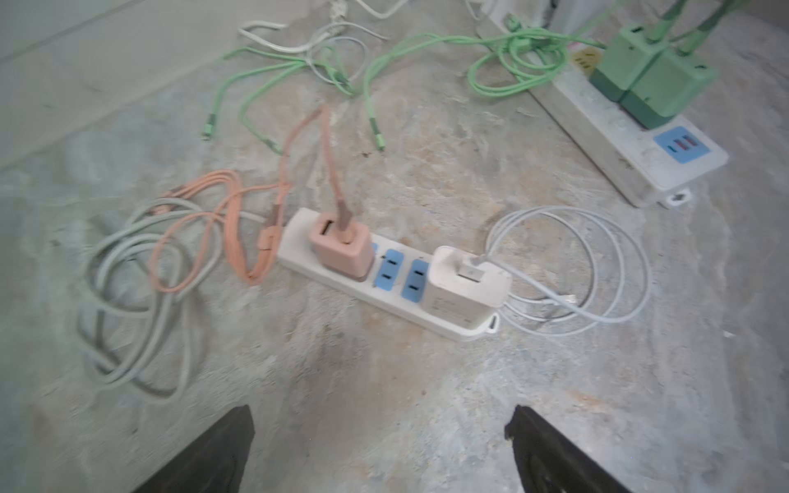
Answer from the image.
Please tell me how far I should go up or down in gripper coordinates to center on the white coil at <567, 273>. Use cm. Down 3.3 centimetres.
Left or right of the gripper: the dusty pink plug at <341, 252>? Left.
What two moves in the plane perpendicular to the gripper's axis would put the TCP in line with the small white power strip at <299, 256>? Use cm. Left 7.4 centimetres, down 2.0 centimetres.
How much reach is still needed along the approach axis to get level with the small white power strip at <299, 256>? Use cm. Around 15.5 centimetres.
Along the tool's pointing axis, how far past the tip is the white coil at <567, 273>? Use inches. Around 5.8 inches.
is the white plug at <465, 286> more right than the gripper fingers Yep.
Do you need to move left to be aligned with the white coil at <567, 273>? Nope.
